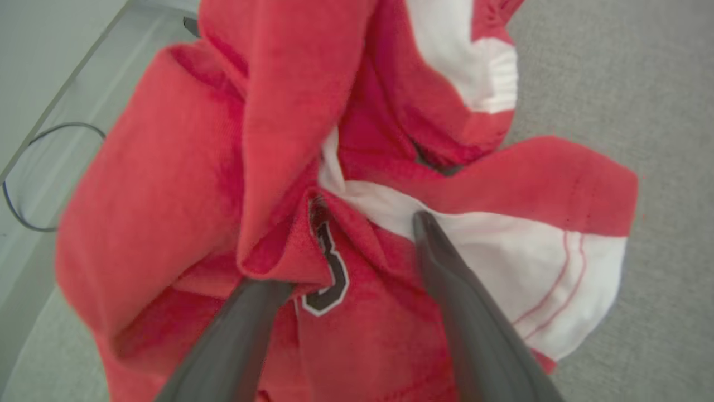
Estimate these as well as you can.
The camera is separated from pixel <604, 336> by ten centimetres.
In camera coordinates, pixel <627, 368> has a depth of nine centimetres.
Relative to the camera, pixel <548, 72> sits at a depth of thirteen centimetres.
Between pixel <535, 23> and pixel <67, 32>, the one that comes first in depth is pixel <535, 23>.
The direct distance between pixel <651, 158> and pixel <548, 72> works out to six centimetres.
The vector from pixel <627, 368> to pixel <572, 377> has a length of two centimetres.
